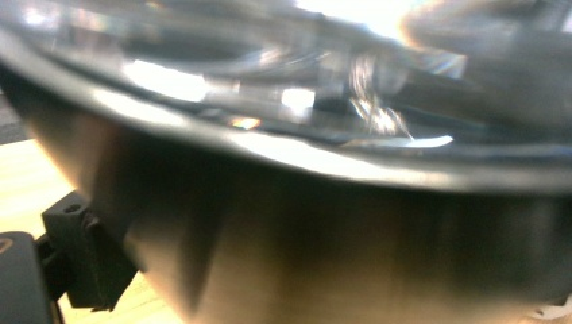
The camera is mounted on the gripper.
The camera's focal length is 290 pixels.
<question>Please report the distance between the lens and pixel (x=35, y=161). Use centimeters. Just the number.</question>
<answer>34.7</answer>
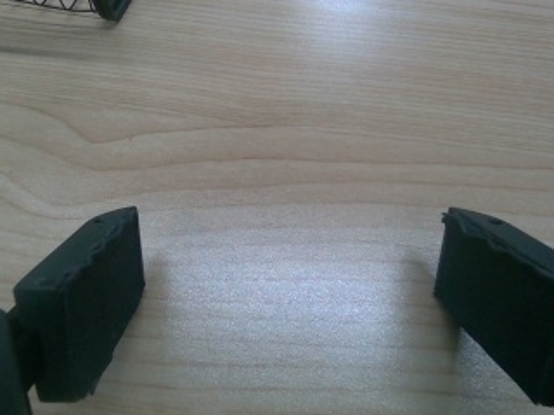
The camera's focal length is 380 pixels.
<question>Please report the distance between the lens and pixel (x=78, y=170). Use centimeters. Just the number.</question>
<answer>11.7</answer>
